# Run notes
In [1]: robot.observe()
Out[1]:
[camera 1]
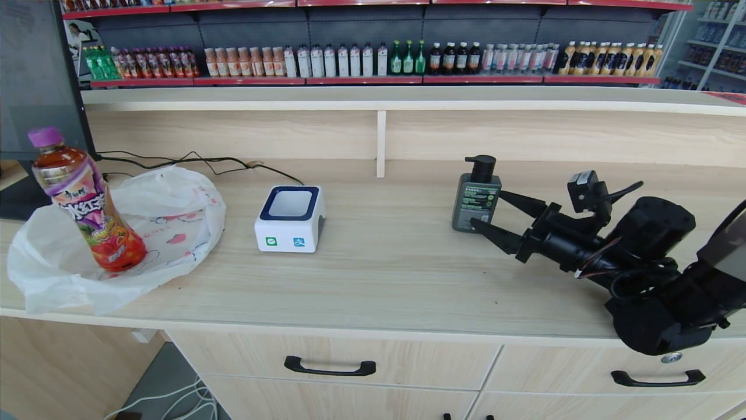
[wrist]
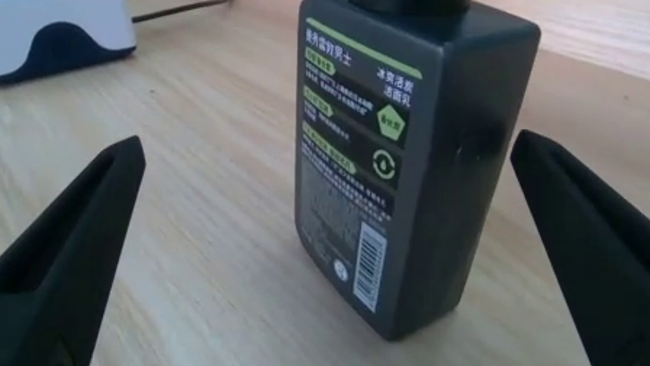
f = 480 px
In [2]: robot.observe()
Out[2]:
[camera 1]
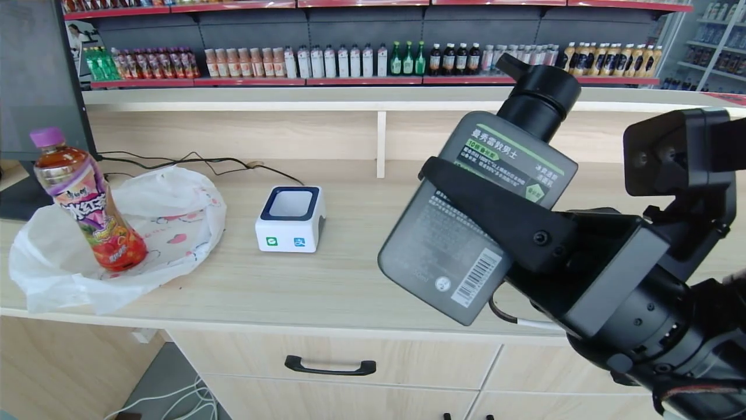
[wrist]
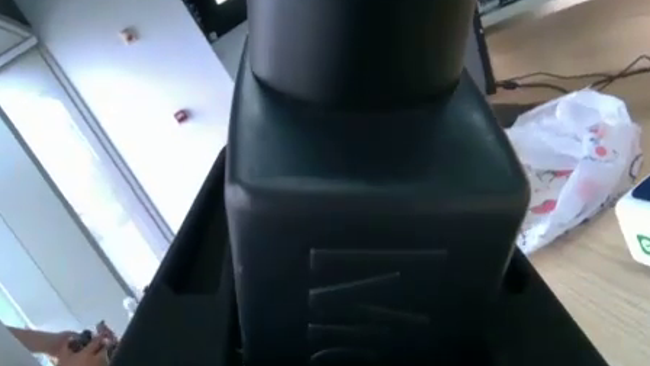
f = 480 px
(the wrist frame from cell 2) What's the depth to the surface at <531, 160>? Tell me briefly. The surface at <531, 160> is at a depth of 65.0 cm.
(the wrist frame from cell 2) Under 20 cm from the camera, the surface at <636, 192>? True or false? False
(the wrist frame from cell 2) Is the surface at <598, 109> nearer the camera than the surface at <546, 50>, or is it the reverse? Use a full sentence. In the comparison between the surface at <598, 109> and the surface at <546, 50>, the closer to the camera is the surface at <598, 109>.
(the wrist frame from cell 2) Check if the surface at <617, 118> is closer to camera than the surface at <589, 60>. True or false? True
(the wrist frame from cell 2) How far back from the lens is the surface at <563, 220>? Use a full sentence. The surface at <563, 220> lies at roughly 48.4 cm from the camera.
